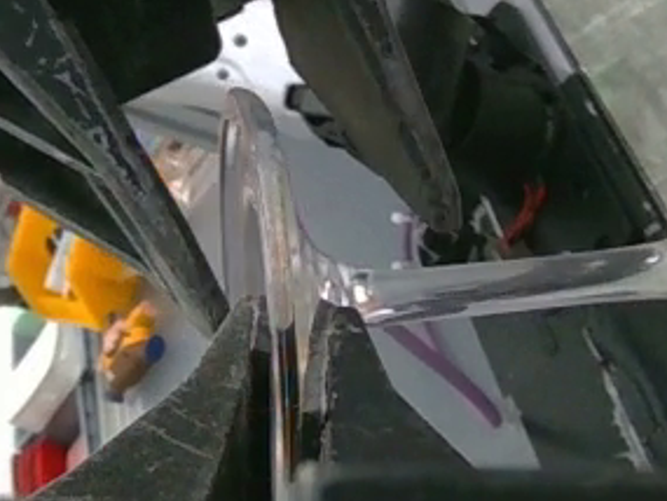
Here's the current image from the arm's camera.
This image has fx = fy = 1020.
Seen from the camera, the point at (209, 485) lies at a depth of 0.080 meters.
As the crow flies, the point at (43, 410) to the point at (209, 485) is 2.770 meters.
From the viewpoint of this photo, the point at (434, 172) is 0.191 meters away.
